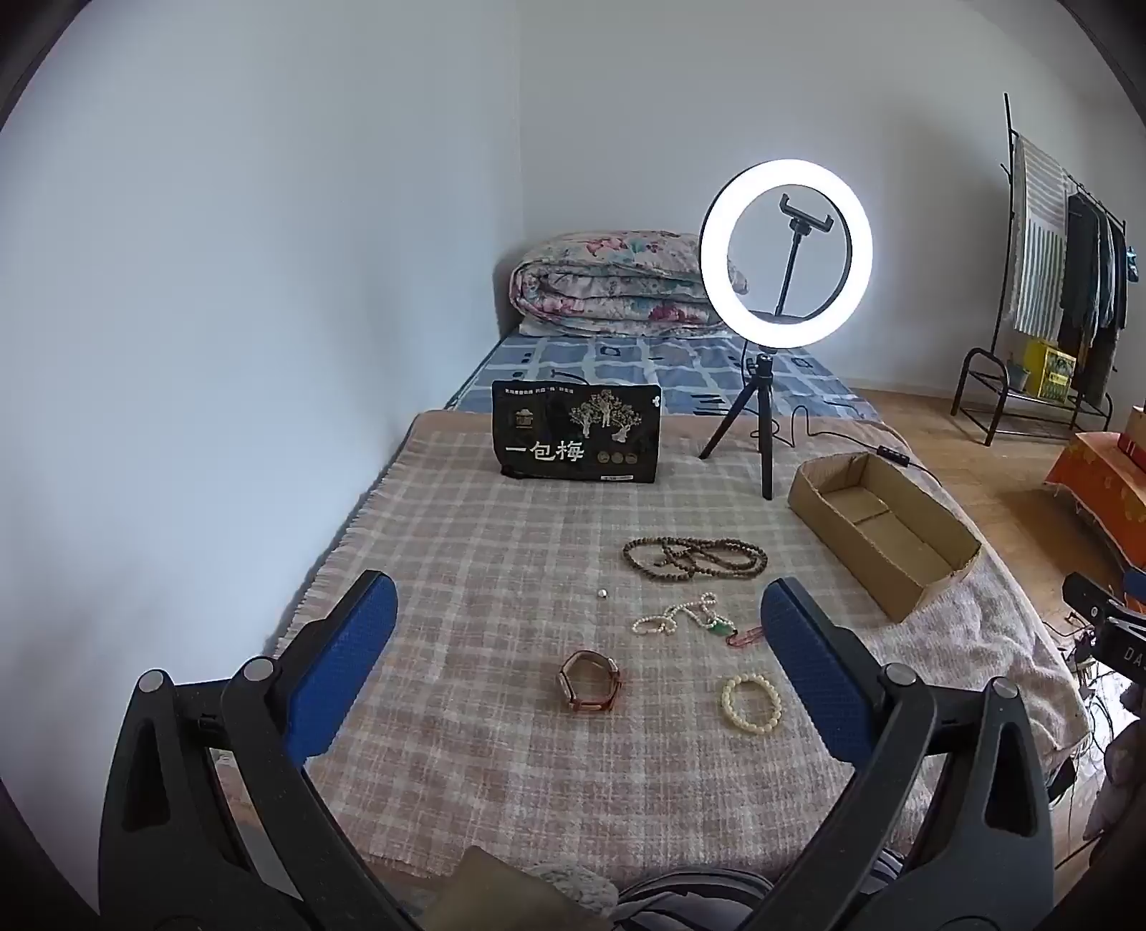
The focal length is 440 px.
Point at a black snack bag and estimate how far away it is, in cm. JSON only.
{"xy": [577, 434], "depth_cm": 61.9}
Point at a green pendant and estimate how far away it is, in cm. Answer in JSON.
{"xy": [718, 629], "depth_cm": 40.6}
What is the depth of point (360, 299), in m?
0.571
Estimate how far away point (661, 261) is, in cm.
121.4
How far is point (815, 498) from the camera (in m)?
0.498
